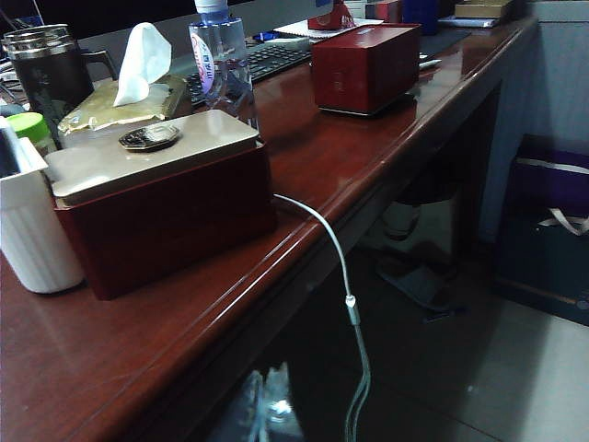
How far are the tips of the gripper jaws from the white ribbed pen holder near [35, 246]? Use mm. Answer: about 275 millimetres
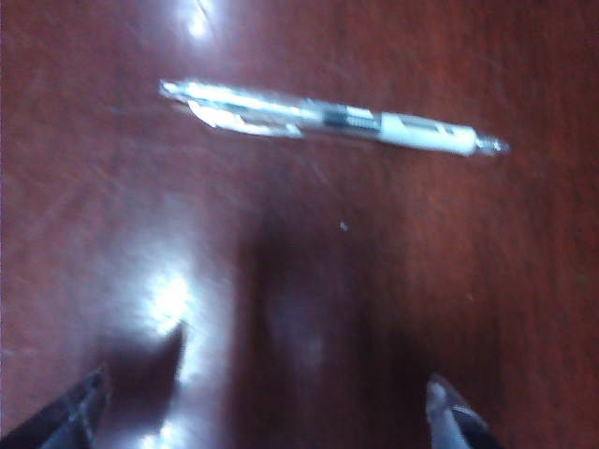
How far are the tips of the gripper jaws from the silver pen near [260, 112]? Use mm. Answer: about 112 millimetres
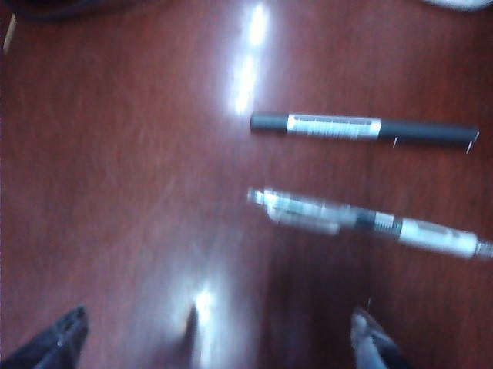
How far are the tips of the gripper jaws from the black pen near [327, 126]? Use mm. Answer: about 153 millimetres
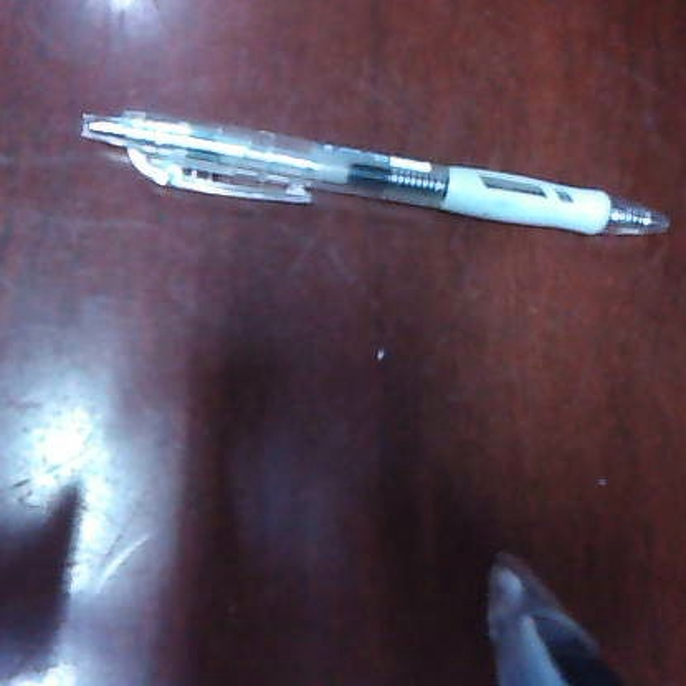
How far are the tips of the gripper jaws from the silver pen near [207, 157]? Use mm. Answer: about 108 millimetres
